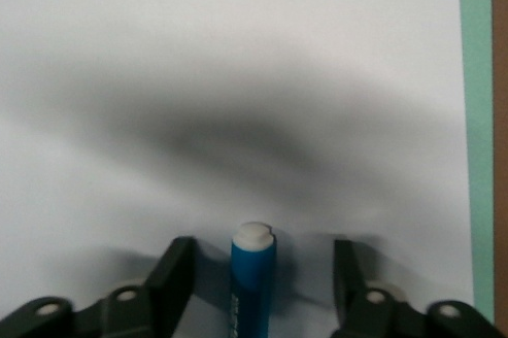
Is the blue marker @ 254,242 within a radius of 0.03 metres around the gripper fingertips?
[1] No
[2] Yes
2
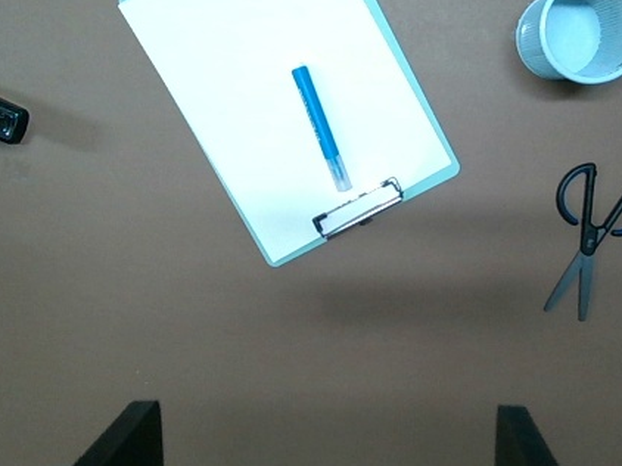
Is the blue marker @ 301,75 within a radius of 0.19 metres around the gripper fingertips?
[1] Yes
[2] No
2
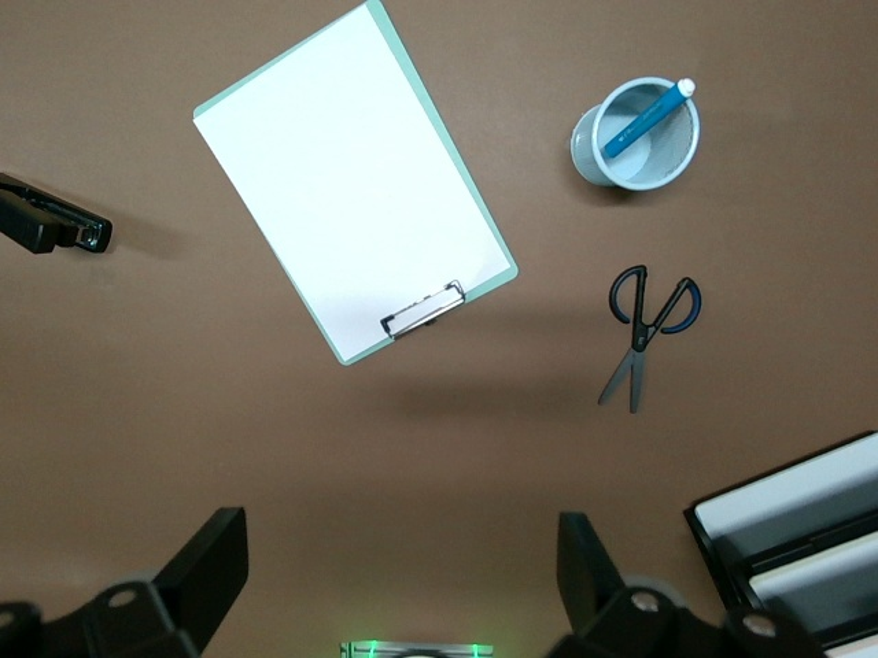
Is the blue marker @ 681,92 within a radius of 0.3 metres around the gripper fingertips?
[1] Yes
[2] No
2
